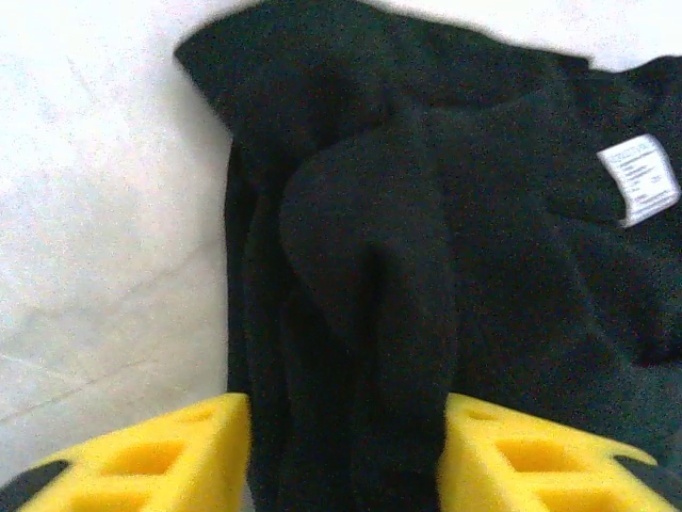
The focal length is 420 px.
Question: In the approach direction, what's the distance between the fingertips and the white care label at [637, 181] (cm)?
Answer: roughly 7.0 centimeters

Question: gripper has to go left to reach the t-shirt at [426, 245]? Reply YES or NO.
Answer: NO

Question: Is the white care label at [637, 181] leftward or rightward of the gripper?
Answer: right

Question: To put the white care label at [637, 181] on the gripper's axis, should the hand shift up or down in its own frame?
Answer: up

